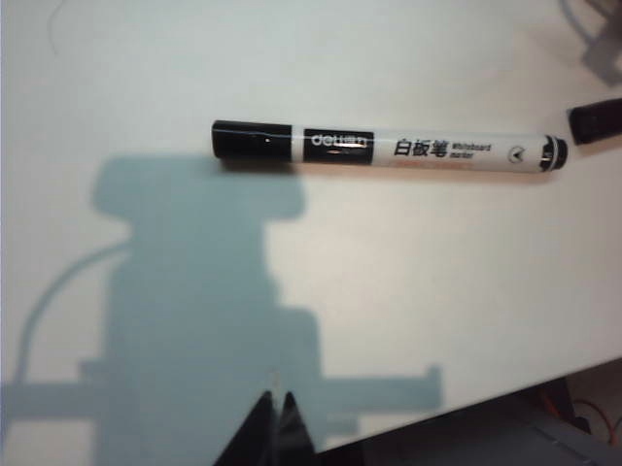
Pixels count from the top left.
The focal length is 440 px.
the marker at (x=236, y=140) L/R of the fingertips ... left
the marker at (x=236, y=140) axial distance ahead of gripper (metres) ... 0.10
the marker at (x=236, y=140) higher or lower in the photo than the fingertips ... higher
